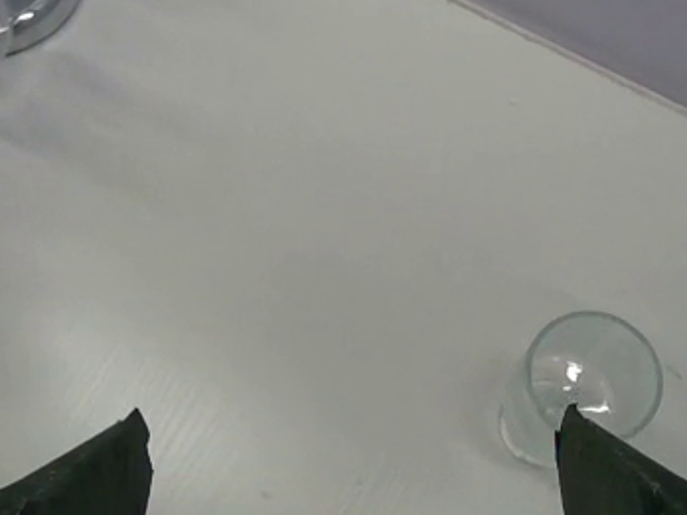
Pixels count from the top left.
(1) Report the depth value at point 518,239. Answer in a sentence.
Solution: In camera coordinates, point 518,239 has a depth of 0.521 m.
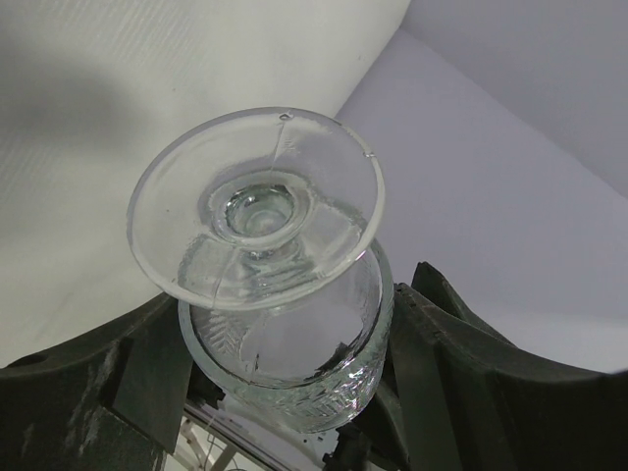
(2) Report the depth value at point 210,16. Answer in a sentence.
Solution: In camera coordinates, point 210,16 has a depth of 0.177 m.
